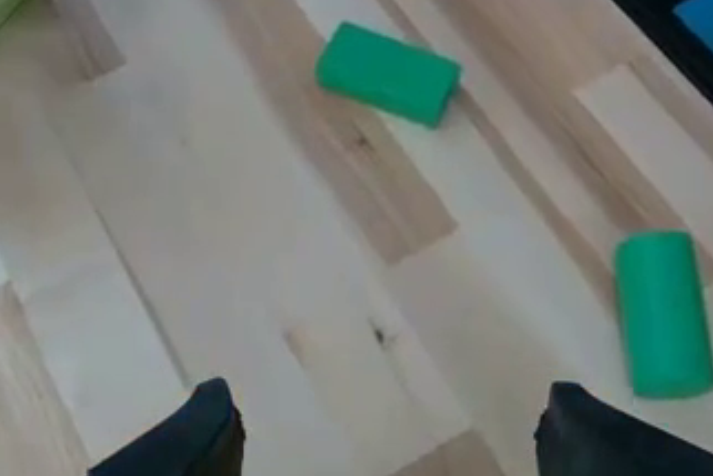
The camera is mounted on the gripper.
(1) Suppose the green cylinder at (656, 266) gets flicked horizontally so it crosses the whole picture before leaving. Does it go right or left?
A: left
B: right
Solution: A
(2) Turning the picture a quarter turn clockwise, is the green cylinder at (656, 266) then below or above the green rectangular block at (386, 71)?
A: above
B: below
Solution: B
